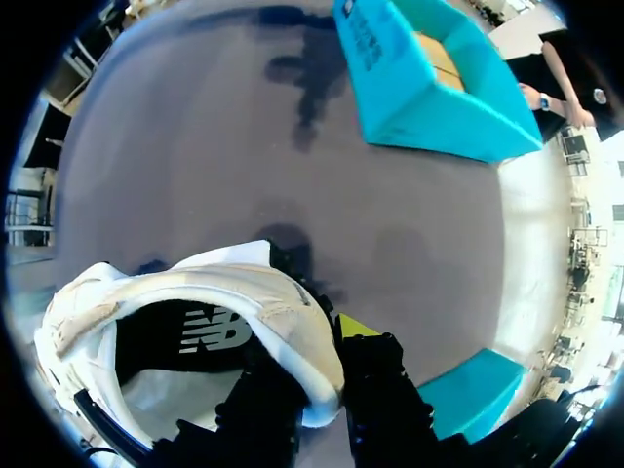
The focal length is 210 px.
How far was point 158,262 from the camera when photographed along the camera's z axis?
0.19 metres

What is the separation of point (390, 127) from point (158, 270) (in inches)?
12.62

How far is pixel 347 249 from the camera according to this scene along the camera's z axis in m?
0.24

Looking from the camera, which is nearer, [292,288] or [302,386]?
[302,386]

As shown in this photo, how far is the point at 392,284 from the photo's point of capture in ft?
0.83

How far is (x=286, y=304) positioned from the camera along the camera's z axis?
0.08 metres

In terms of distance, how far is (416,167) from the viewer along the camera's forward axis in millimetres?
257

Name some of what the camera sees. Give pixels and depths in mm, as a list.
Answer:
- shoe (195,292): 73 mm

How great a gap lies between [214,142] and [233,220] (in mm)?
101

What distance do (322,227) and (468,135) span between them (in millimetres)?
226

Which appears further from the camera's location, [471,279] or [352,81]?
[471,279]

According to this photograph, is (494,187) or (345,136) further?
(494,187)

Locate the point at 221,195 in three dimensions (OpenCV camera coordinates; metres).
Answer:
(-0.116, -0.050, 0.205)

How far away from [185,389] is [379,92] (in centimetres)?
47.5

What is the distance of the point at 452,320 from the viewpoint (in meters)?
0.29

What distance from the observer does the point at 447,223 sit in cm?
27.3

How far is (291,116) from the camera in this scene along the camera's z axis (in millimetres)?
218

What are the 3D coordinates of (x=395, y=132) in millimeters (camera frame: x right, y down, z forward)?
(80, -124, 203)
